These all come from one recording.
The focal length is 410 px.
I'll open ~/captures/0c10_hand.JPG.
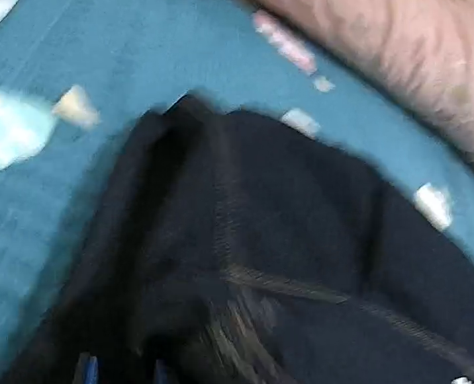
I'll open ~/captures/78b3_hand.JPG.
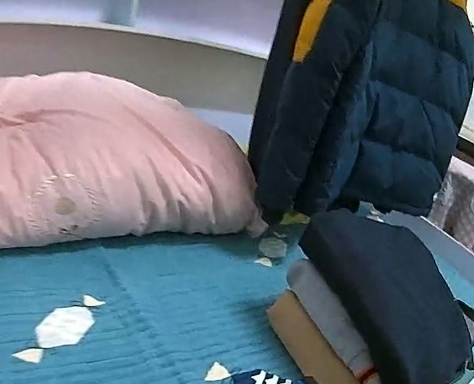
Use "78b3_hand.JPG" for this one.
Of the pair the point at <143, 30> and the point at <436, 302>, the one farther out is the point at <143, 30>.
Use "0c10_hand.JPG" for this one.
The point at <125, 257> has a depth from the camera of 16.4cm.
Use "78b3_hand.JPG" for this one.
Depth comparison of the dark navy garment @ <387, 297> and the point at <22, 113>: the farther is the point at <22, 113>.
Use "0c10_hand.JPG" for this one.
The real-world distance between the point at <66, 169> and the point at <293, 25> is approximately 42.4cm.
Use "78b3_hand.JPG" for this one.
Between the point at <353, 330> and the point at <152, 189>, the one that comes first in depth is the point at <353, 330>.
